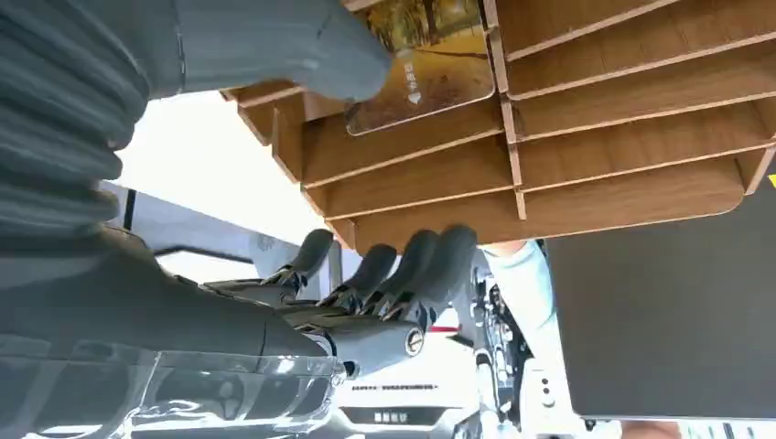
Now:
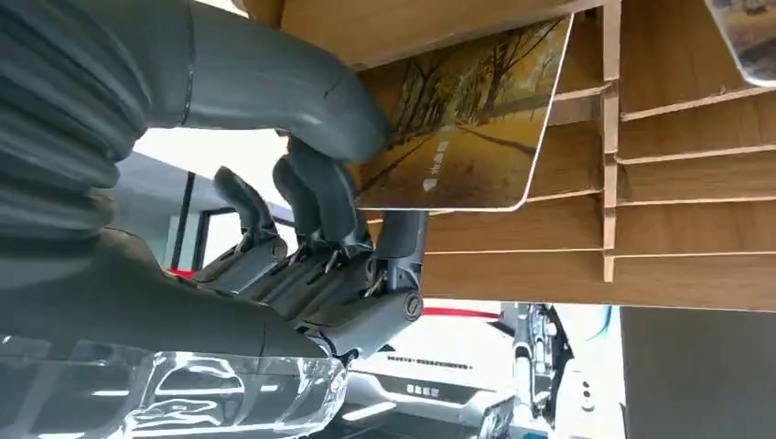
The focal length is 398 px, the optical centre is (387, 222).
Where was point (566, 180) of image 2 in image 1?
[474, 124]
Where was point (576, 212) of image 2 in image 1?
[488, 159]
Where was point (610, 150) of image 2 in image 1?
[503, 89]
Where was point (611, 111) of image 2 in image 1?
[498, 53]
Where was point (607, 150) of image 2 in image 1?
[500, 89]
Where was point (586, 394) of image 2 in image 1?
[545, 391]
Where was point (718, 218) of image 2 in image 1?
[596, 147]
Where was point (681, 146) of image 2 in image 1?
[551, 79]
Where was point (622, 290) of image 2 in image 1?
[536, 224]
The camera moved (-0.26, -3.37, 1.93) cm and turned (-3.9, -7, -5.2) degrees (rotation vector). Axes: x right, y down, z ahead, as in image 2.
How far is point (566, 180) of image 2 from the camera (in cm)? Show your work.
Match in image 1: (474, 124)
Lens distortion: small
With the camera's turn undone = (474, 124) rotated by (3.9, 7, 5.2) degrees = (539, 102)
Shift in y = 102 - 180 = -78 px
Pixels from centre = 102 - 222 = -120 px
Depth = (focal length · move down - pixels from centre · move ahead) / shift = (398 · (-3.37) - (-120) · 1.93) / (-78) = (-1341.26 - (-231.6)) / (-78) = -1109.66 / (-78) = 14.2 cm
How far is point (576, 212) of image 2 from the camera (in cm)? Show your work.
Match in image 1: (488, 159)
Lens distortion: small
With the camera's turn undone = (488, 159) rotated by (3.9, 7, 5.2) degrees = (550, 140)
Shift in y = 140 - 212 = -72 px
Pixels from centre = 140 - 222 = -82 px
Depth = (focal length · move down - pixels from centre · move ahead) / shift = (398 · (-3.37) - (-82) · 1.93) / (-72) = (-1341.26 - (-158.26)) / (-72) = -1183 / (-72) = 16.4 cm
